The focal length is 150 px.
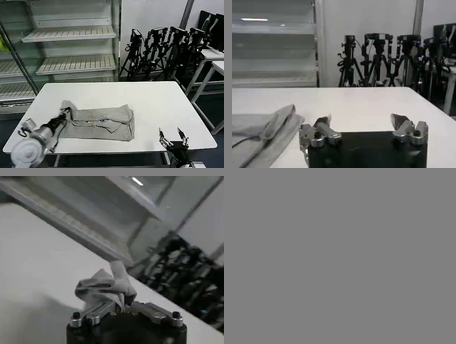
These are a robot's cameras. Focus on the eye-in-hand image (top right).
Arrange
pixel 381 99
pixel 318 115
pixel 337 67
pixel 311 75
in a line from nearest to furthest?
pixel 318 115 < pixel 381 99 < pixel 311 75 < pixel 337 67

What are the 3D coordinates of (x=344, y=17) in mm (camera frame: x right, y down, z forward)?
(8, -689, 1587)

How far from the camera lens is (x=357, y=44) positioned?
1661 mm

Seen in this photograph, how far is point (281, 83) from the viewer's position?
1.128 m

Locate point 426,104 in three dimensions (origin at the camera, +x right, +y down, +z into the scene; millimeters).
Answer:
(313, 76, 538)

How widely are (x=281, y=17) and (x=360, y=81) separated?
902 mm

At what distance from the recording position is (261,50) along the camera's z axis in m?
1.418

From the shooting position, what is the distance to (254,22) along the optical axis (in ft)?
4.567

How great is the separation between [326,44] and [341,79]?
49.9 centimetres

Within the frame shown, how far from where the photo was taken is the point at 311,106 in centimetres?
54.9

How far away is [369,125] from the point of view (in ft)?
1.352

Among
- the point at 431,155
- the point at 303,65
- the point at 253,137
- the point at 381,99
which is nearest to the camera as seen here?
the point at 431,155

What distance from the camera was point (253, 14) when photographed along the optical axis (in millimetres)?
1376

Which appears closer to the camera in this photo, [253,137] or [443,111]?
[253,137]

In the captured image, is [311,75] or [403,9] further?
[403,9]

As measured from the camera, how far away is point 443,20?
5.477 feet

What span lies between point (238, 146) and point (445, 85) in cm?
141.5

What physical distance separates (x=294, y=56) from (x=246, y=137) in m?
1.165

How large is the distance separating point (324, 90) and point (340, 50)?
1.008 m

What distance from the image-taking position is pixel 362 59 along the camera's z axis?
65.22 inches

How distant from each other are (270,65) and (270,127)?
47.18 inches

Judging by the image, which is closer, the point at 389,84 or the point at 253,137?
the point at 253,137

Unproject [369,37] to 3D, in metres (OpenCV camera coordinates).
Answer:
(0.207, -0.377, 1.227)
